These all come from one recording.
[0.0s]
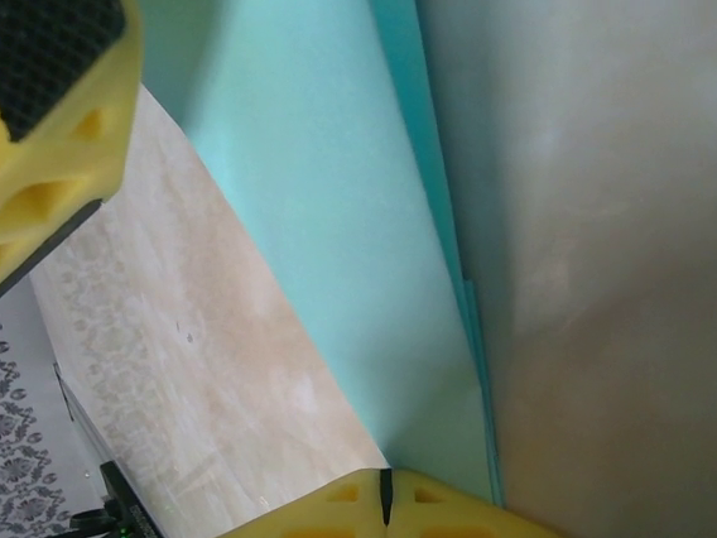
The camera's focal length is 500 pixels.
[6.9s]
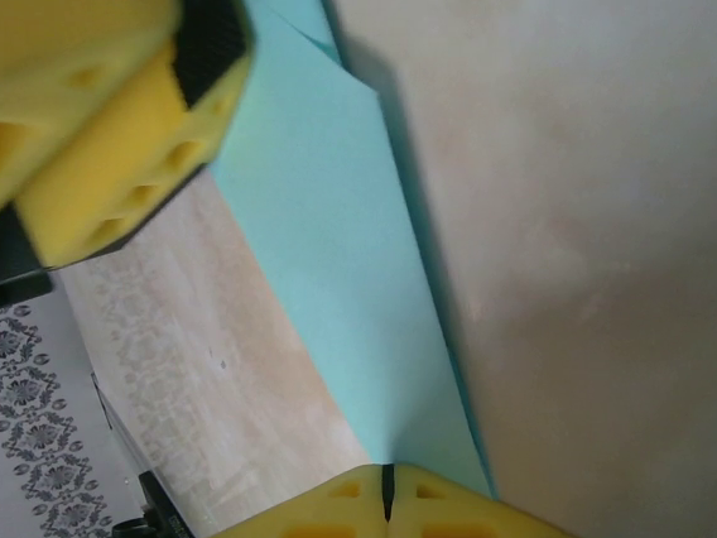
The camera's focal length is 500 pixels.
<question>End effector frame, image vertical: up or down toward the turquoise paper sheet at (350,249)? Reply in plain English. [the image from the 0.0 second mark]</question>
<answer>Move up in the image.</answer>
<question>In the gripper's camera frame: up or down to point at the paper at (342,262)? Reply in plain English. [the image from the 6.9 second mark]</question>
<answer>I'd say up.</answer>
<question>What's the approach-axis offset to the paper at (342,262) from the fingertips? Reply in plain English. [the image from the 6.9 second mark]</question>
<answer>Roughly 1.2 cm ahead of the tips.</answer>
